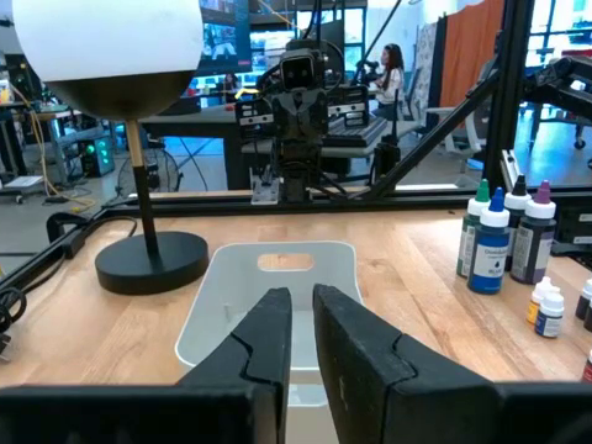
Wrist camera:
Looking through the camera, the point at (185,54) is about 42.5 cm away.
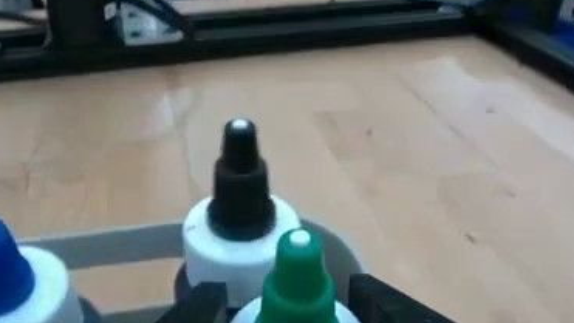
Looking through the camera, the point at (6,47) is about 42.4 cm away.
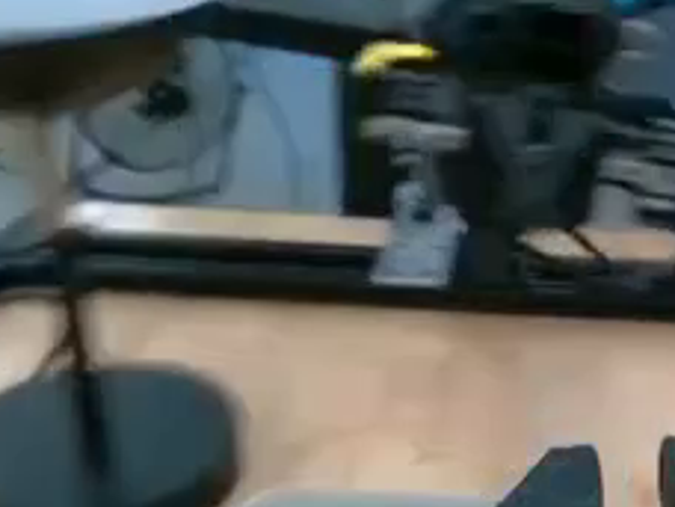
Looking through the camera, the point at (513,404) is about 59.9 cm away.
